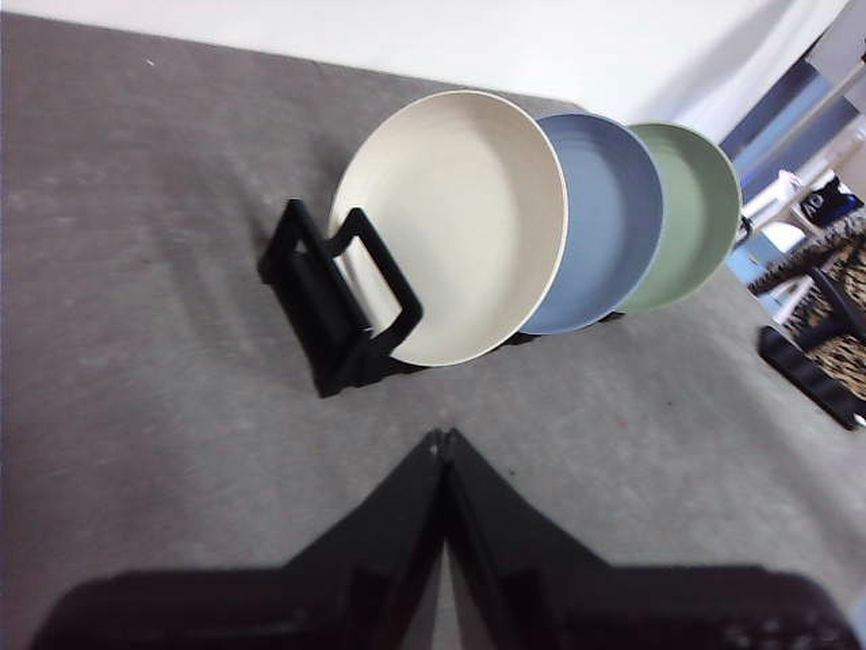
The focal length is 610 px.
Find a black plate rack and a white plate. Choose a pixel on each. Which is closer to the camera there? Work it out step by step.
Black plate rack: pixel (347, 358), depth: about 40.9 cm
White plate: pixel (458, 183), depth: about 47.9 cm
Comparison: 40.9 < 47.9
Closer: black plate rack
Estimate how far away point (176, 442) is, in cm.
36.9
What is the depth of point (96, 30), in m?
0.571
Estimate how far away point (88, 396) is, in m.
0.361
